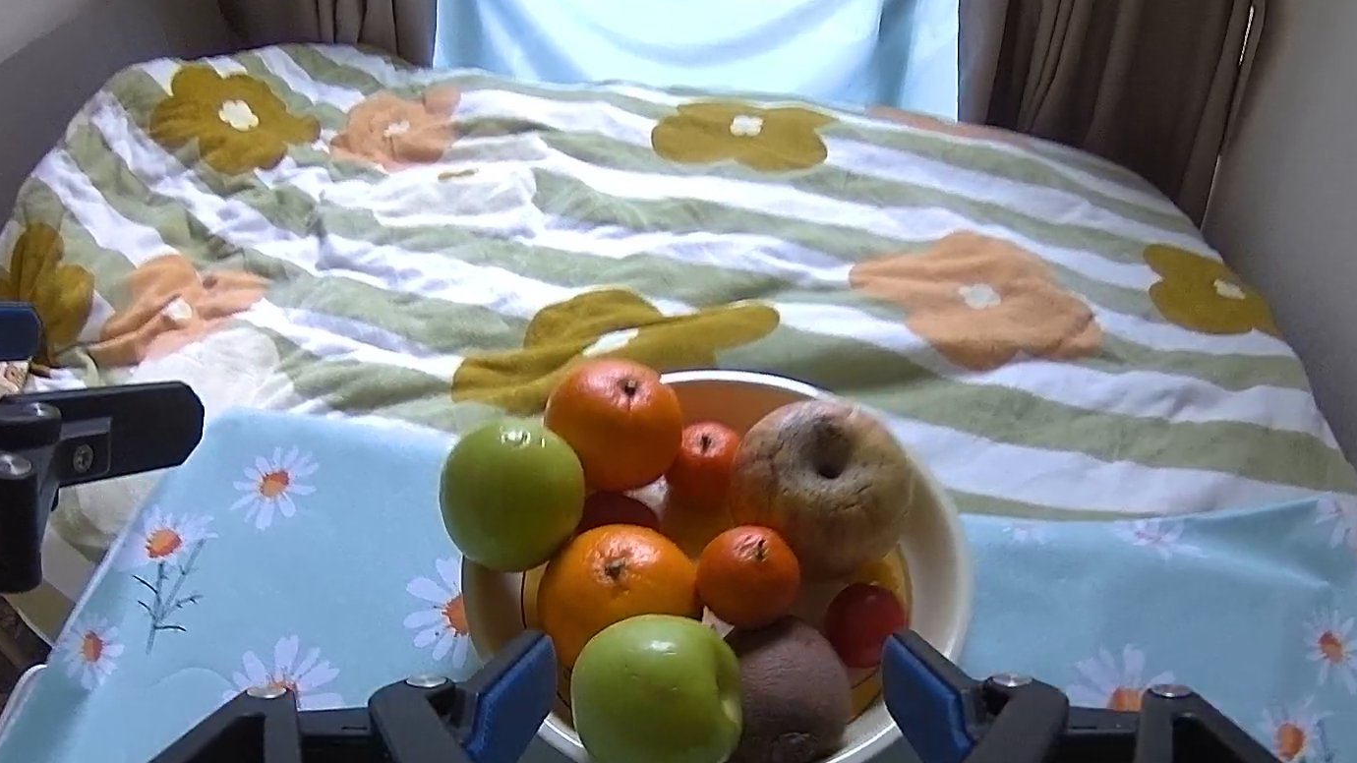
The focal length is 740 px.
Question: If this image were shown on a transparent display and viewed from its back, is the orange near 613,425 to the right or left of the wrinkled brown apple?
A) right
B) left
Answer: A

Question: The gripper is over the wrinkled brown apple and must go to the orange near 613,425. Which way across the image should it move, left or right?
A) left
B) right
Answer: A

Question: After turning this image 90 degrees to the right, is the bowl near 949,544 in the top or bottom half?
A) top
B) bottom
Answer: B

